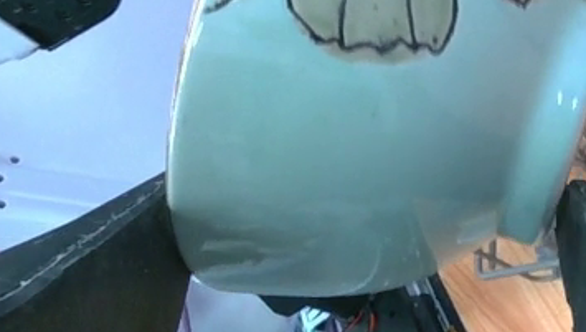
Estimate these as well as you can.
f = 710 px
From the surface at (x=253, y=177) to the surface at (x=182, y=296) it is 37 millimeters.
The vector from the surface at (x=529, y=96) to the surface at (x=365, y=180) has a length of 33 millimeters.
The depth at the surface at (x=182, y=296) is 147 millimeters.
